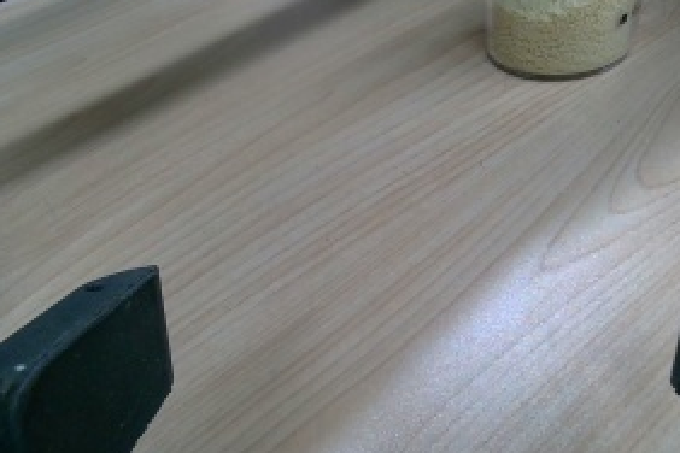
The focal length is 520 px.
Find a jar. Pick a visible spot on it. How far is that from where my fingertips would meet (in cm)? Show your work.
Where the fingertips would meet: at (415, 286), depth ≈ 11.2 cm
Jar: at (560, 8), depth ≈ 18.5 cm
Forward = object depth - fingertip depth = 18.5 - 11.2 = 7.3 cm
Right of the fingertips ≈ 5.9 cm
Down from the fingertips ≈ -9.5 cm
Distance = sqrt(forward^2 + right^2 + down^2) = sqrt(7.3^2 + 5.9^2 + (-9.5)^2) = 13.4 cm
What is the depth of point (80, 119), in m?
0.250
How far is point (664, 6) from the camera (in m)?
0.227
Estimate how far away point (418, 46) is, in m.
0.240
